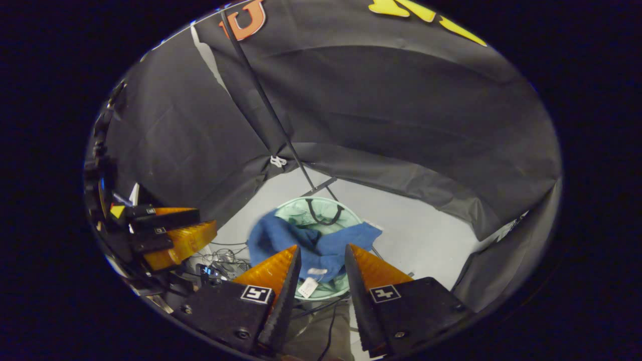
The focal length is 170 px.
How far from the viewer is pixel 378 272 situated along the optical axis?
0.092 m

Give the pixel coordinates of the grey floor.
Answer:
[426, 235]

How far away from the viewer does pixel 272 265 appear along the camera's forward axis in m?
0.104

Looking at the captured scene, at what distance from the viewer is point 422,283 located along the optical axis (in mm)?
64
